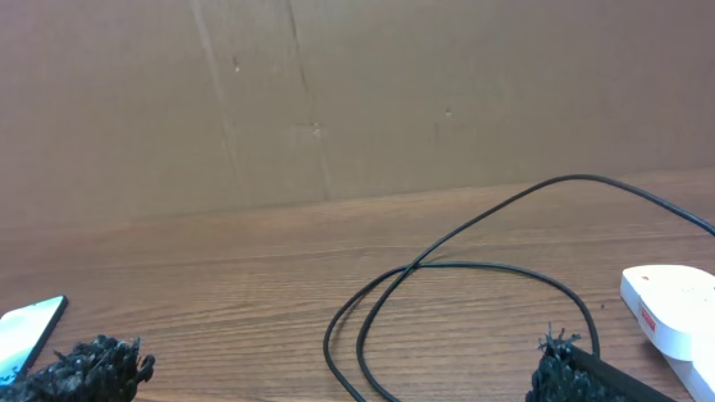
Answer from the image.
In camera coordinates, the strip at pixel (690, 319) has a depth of 10.6 in.
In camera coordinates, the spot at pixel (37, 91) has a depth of 26.3 in.
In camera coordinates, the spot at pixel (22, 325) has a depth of 18.2 in.
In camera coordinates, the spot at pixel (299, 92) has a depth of 23.8 in.
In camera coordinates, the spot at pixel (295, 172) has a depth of 25.8 in.
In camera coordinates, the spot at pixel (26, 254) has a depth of 27.0 in.
